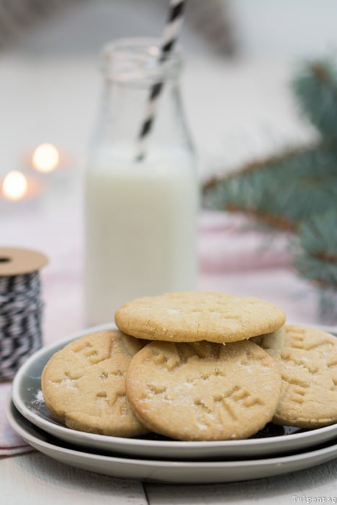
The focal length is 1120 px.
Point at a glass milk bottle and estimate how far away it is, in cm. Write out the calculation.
Pixel: (136, 186)
Opposite edges: (112, 320), (143, 39)
Span in the image = √((143 - 112)² + (320 - 39)²) = 283 px
Real span ≈ 14.7 cm
Depth = focal length × real span / span in the image = 1120 × 14.7 / 283 = 58.2 cm
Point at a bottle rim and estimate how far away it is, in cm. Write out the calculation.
Pixel: (138, 60)
Opposite edges: (102, 58), (181, 64)
Span in the image = √((181 - 102)² + (64 - 58)²) = 79 px
Real span ≈ 4.1 cm
Depth = focal length × real span / span in the image = 1120 × 4.1 / 79 = 58.1 cm
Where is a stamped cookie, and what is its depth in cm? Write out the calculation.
Pixel: (198, 317)
Opposite edges: (115, 317), (285, 317)
Span in the image = 285 - 115 = 170 px
Real span ≈ 6.7 cm
Depth = focal length × real span / span in the image = 1120 × 6.7 / 170 = 44.1 cm
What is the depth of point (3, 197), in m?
0.799
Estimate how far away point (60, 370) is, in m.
0.448
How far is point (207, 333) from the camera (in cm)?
43.1
